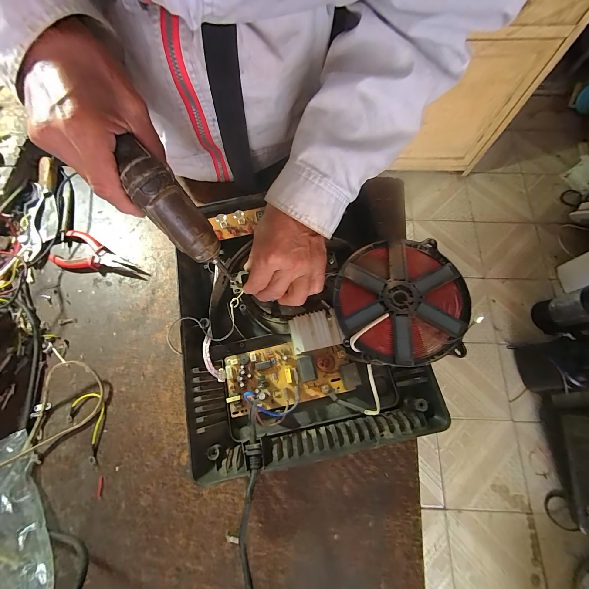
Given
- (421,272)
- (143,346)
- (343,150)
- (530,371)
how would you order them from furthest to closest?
(530,371) > (143,346) > (421,272) > (343,150)

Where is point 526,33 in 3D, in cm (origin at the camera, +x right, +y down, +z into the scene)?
(70.7, -79.5, 83.2)

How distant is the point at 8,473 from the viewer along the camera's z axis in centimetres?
32.3

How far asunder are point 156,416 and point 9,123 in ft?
1.90

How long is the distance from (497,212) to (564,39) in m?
0.57

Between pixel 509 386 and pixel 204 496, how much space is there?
1.14 metres

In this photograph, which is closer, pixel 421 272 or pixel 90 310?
pixel 421 272

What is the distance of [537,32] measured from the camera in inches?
32.04

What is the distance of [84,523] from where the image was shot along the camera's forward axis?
1.017 ft

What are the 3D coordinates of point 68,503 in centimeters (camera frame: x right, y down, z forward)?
(-26.3, 24.2, 31.7)

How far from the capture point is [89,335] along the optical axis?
1.258 ft

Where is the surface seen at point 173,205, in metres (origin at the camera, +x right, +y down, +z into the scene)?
(-0.108, -0.079, 0.243)

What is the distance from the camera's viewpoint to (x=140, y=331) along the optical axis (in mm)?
383

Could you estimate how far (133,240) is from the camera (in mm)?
433

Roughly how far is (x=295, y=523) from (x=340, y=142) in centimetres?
40.7

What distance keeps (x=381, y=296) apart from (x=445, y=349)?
8.7 cm

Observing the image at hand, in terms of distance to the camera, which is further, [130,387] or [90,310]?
[90,310]

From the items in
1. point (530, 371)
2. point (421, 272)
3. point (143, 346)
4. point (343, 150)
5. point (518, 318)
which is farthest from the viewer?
point (518, 318)

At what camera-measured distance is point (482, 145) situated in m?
1.11

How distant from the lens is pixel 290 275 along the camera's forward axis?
0.30m

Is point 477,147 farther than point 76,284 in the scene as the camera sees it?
Yes

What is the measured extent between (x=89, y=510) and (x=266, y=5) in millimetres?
521

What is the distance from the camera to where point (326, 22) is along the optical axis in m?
0.28
